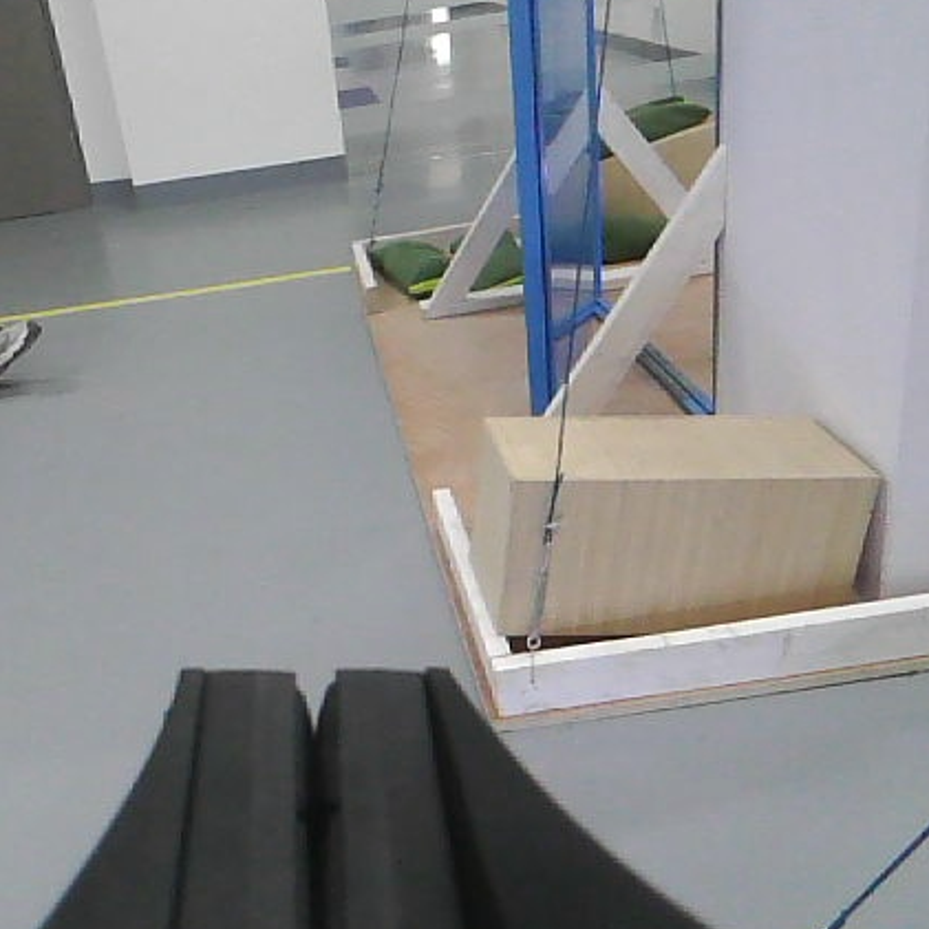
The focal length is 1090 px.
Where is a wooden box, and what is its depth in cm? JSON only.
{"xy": [698, 519], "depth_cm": 144.8}
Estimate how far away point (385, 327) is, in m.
3.002
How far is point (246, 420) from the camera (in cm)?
260.0
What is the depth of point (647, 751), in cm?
139.8
